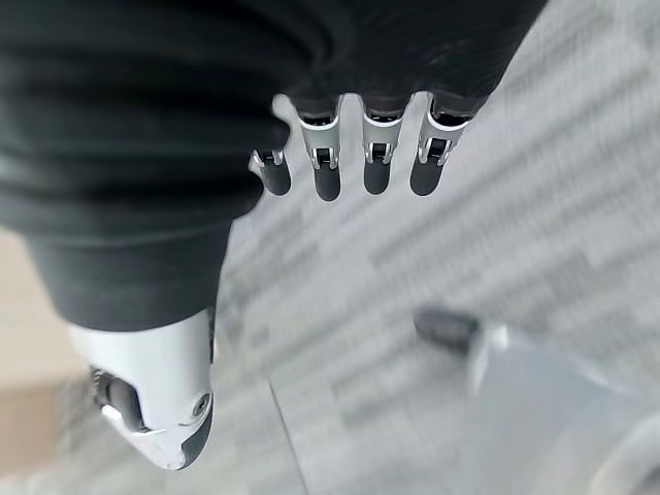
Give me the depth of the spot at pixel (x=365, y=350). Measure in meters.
0.657
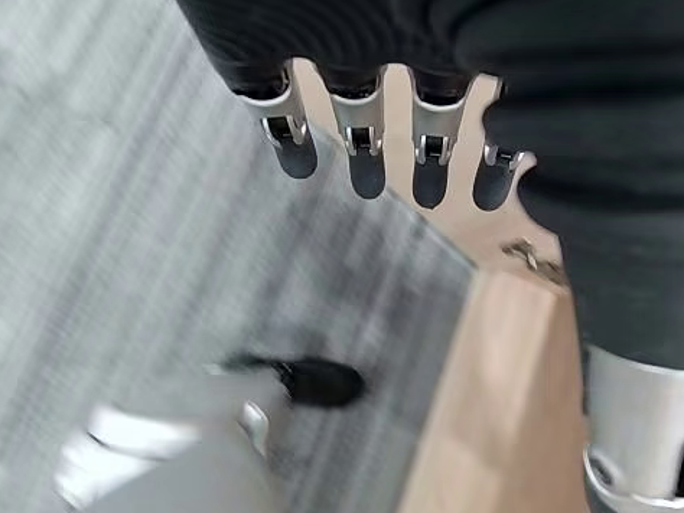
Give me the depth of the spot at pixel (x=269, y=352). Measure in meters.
0.605
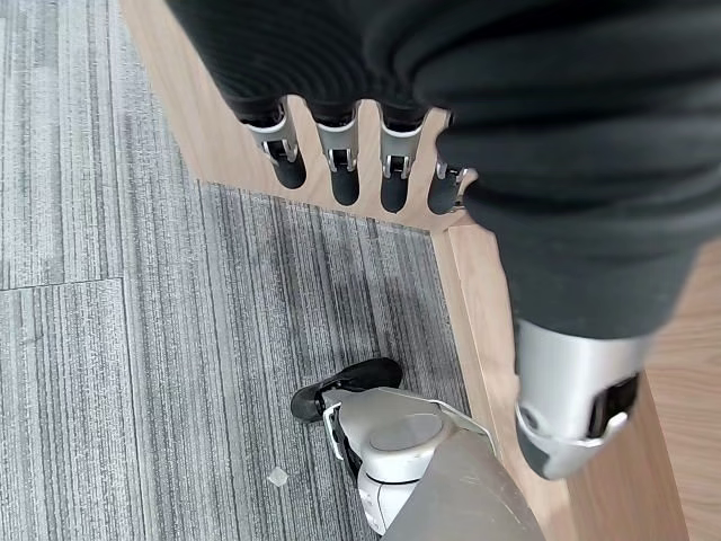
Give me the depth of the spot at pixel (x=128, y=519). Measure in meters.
0.473
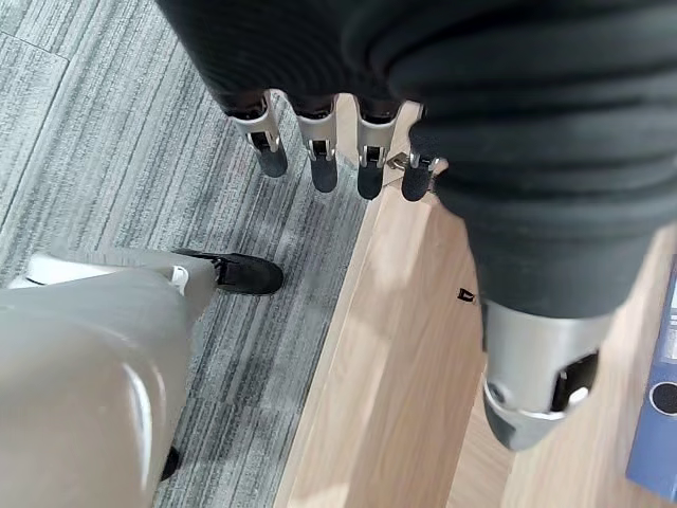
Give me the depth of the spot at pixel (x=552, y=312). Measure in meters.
0.061
